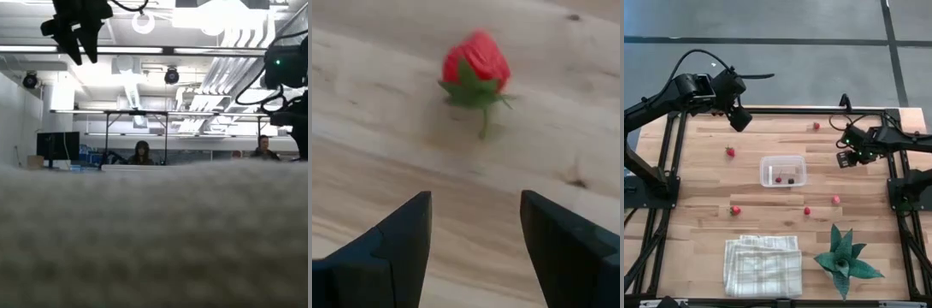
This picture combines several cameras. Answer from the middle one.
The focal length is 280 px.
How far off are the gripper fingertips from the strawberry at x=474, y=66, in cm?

6.1 cm

